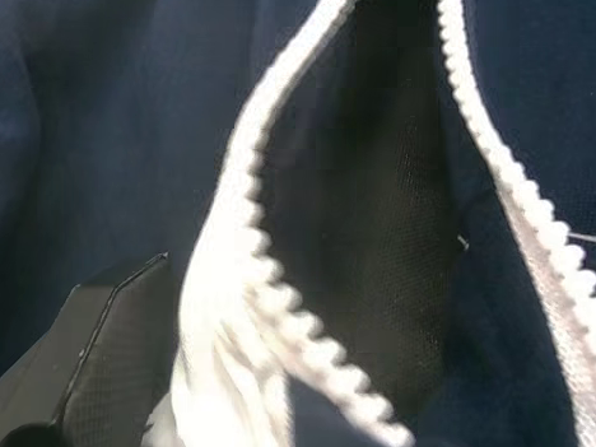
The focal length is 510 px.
**Estimate, in the real 3D scene, the distance from point 15,23 to point 478,252. In mm, please.**
100mm

**Point to any white zipper teeth, then give the depth in mm. It may not be in the frame, in which case answer "skip".**
251,294, 67mm

**depth from camera for point 448,297
In mm, please.**
91mm

